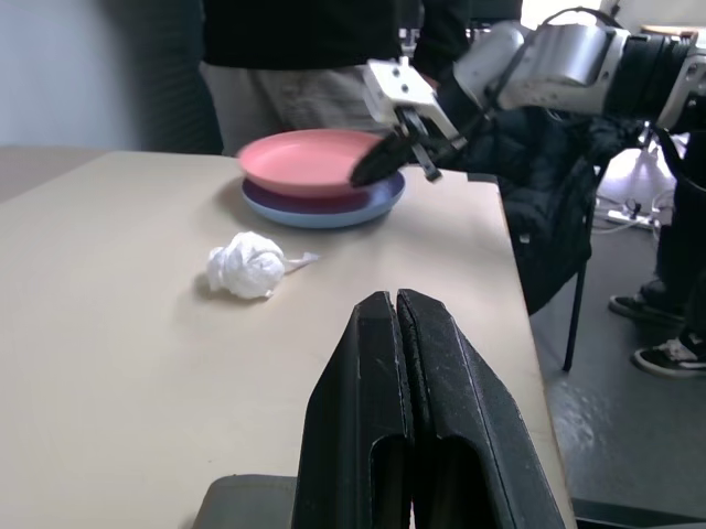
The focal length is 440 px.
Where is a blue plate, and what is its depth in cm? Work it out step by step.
Position in the image: (312, 214)
Edge pixels: (250, 206), (399, 199)
Size in the image = √((399 − 250)² + (206 − 199)²) = 149 px
Real size ≈ 15.5 cm
Distance from the camera = focal length × real size / size in the image = 440 × 15.5 / 149 = 45.8 cm
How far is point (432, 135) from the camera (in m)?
0.394
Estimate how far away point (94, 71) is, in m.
0.913
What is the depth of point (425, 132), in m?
0.384
